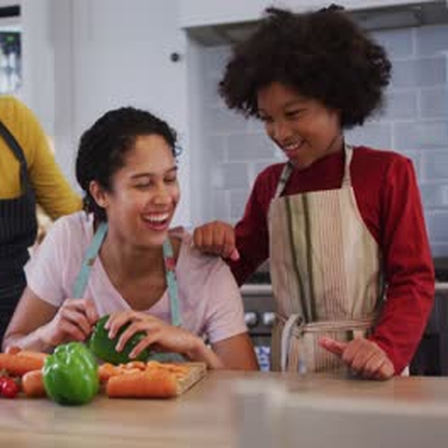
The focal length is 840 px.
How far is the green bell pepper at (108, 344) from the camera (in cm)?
140.2
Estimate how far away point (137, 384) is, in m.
1.153
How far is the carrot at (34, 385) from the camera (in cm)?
119.7
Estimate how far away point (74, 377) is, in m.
1.122
